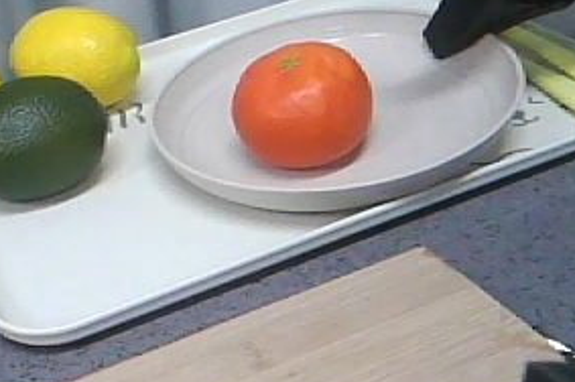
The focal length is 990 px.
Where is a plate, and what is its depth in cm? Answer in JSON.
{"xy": [437, 110], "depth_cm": 56.1}
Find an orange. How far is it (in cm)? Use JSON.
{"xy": [301, 100], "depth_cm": 49.0}
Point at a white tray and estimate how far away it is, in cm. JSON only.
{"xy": [139, 242], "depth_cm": 49.4}
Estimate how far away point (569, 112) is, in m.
0.535
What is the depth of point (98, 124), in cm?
53.0
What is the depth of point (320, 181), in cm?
51.4
